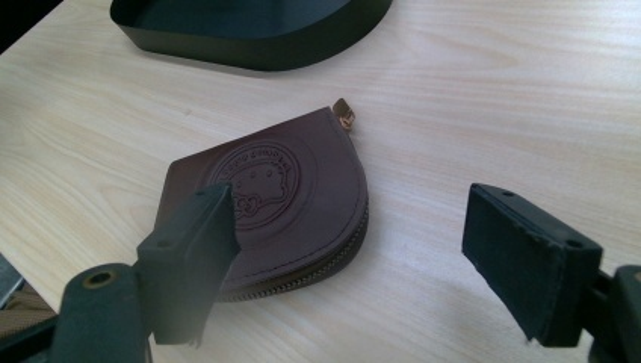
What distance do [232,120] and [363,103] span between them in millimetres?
93

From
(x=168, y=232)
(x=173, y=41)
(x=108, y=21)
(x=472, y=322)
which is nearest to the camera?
(x=168, y=232)

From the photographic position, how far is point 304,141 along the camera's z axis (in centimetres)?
16.7

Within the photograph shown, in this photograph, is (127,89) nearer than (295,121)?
No

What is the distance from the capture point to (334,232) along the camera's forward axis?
0.450 feet

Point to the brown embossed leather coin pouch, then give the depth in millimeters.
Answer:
(283, 198), 152 millimeters

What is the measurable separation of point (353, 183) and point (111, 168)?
19.7 cm

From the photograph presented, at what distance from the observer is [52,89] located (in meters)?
0.342

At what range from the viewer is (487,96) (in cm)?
17.8

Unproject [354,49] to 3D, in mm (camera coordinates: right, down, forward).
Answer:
(24, -92, 229)

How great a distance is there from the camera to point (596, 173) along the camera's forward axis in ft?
0.465

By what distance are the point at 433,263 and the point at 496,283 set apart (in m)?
0.061

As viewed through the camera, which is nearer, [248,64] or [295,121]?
[295,121]

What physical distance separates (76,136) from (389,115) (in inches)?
10.47

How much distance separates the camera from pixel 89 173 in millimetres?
249

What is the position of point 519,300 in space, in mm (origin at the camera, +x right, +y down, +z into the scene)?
(46, 27, 75)

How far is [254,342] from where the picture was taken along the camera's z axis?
0.488ft

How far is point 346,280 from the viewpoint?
0.151 meters
